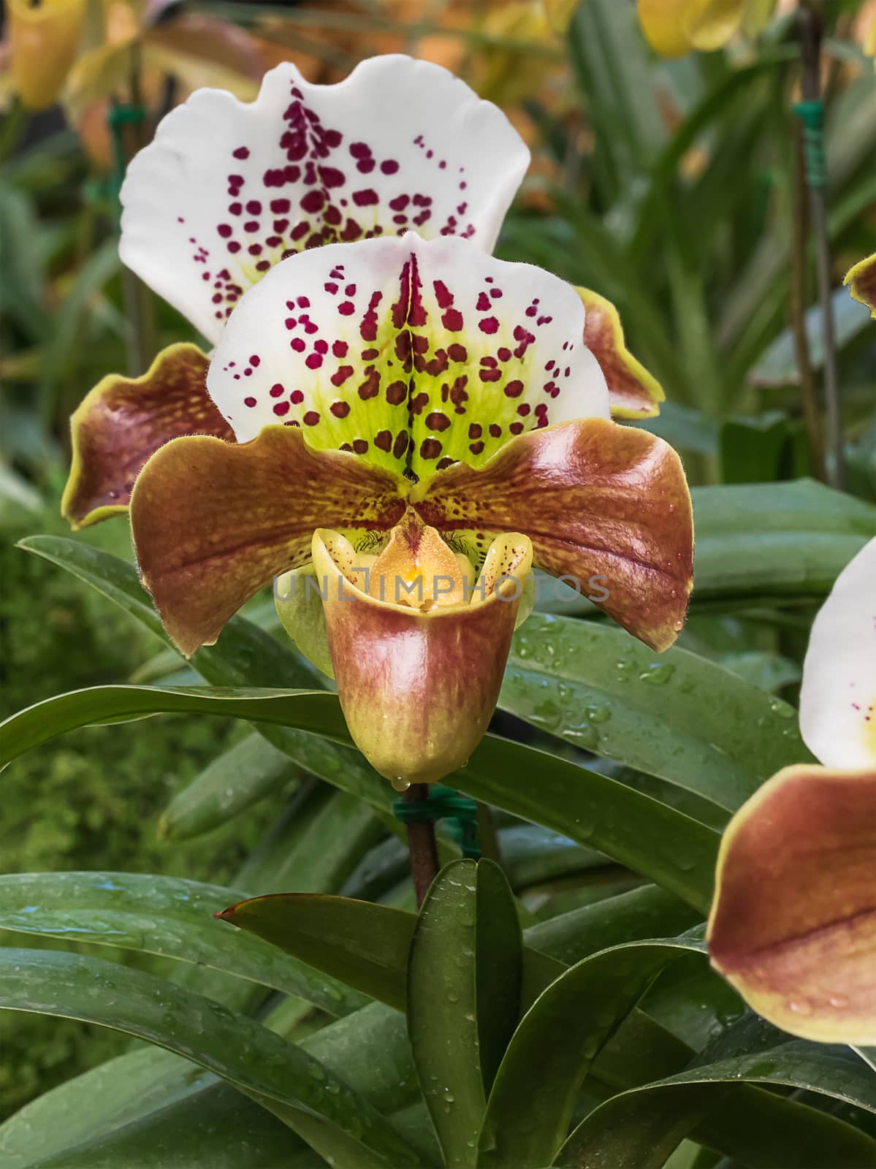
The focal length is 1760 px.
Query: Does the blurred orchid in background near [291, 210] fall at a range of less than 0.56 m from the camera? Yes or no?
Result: yes
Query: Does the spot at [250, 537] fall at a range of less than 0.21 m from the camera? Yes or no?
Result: no
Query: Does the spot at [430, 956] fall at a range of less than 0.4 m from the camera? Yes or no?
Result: yes
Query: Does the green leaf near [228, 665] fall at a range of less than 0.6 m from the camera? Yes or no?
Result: yes
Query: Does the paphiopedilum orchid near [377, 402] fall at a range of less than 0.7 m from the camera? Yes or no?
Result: yes
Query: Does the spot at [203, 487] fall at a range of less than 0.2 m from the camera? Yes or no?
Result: no
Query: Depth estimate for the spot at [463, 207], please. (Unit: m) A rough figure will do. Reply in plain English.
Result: The distance between the camera and the spot at [463, 207] comes out to 0.33 m.
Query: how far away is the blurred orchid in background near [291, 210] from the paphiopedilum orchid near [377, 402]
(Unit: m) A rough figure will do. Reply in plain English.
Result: A straight line from the paphiopedilum orchid near [377, 402] to the blurred orchid in background near [291, 210] would be 0.05 m long.
